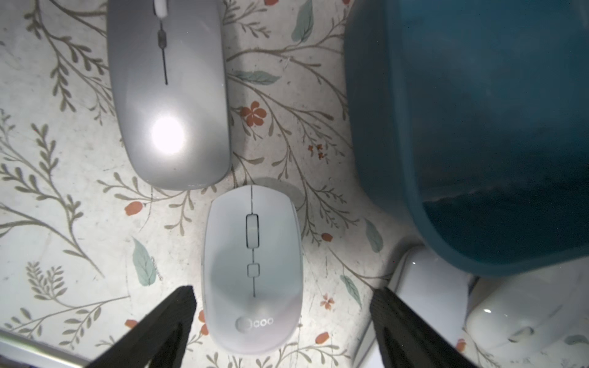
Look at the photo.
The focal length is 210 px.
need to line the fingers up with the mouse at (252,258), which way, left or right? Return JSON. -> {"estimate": "left"}
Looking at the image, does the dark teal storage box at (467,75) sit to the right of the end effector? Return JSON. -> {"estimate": true}
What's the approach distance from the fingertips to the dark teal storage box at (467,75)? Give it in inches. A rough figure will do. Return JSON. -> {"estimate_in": 4}
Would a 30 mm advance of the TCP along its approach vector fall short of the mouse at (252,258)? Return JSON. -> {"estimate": false}
